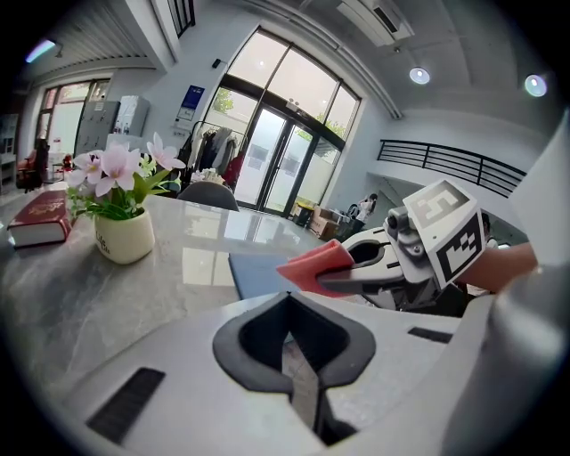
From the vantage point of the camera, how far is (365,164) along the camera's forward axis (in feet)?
12.05

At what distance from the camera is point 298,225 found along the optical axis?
3.66m

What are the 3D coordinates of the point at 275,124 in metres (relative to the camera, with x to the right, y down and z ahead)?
(-0.243, -2.394, 2.711)

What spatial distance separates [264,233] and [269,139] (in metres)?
3.12

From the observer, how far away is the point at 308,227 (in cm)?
369.1

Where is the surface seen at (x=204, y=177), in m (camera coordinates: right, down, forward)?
(-1.845, -1.099, 2.679)

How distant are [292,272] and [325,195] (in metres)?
3.93

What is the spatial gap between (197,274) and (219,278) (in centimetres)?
4.2

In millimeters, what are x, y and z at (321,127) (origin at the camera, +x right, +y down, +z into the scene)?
(950, -2610, 3039)

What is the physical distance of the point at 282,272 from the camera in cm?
17.9

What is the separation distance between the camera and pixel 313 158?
337.6 cm

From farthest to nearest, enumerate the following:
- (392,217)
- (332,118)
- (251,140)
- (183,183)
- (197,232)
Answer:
1. (332,118)
2. (251,140)
3. (183,183)
4. (197,232)
5. (392,217)

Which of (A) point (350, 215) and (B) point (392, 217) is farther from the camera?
(A) point (350, 215)

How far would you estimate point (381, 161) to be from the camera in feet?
11.68

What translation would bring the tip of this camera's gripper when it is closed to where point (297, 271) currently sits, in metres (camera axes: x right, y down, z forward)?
(0.006, 0.006, 0.062)

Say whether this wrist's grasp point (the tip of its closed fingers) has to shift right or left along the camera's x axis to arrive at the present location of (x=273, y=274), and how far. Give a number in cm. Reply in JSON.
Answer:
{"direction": "left", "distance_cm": 3.5}

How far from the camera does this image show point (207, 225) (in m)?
0.38

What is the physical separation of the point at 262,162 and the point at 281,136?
2.602 feet

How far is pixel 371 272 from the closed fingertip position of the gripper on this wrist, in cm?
8.6

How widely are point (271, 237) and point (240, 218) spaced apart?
0.539ft

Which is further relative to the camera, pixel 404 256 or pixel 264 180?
pixel 264 180

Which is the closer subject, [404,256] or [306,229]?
[404,256]

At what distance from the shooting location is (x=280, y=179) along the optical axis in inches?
130.54

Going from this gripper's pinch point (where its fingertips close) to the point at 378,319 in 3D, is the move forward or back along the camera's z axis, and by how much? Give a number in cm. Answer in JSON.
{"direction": "back", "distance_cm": 5.5}

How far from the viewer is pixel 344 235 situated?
11.875ft

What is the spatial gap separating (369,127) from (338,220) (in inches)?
123.40

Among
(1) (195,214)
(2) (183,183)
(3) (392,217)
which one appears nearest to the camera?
(3) (392,217)
